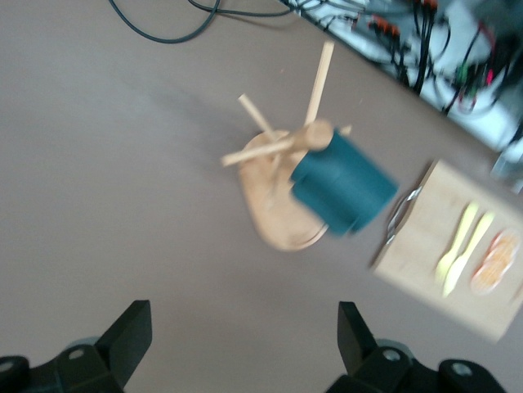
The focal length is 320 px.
Before grasping the wooden rack at (277, 196), does the gripper need to go left? True or false? false
What is the separation between the fingertips and the teal cup at (343, 184)? (in centimeters) Round it. Write numbers in words. twenty centimetres
How far vertically does the wooden rack at (277, 196) sit from the gripper's forward line, in the gripper's own frame? (in centimeters) Round it. Write numbers in words. up three centimetres
